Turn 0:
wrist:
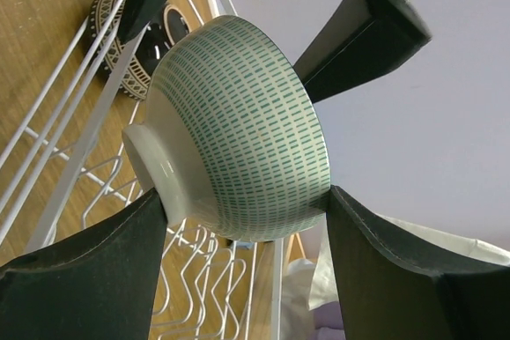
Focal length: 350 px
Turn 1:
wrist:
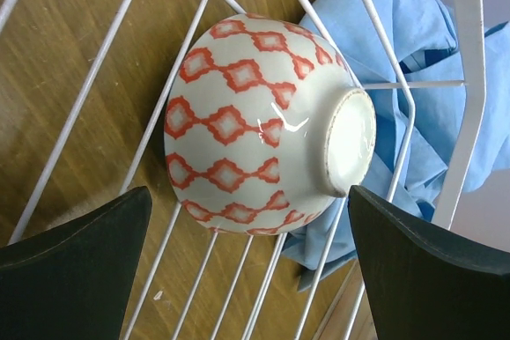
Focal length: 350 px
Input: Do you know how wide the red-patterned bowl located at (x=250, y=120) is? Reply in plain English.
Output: The red-patterned bowl located at (x=250, y=120) measures 96 mm across.
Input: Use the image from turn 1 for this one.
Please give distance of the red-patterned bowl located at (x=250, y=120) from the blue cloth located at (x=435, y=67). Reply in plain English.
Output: The estimated distance from the blue cloth located at (x=435, y=67) to the red-patterned bowl located at (x=250, y=120) is 180 mm.
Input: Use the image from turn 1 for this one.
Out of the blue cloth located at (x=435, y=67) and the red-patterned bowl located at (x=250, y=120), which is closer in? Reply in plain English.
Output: Measured from the camera, the closer of the blue cloth located at (x=435, y=67) and the red-patterned bowl located at (x=250, y=120) is the red-patterned bowl.
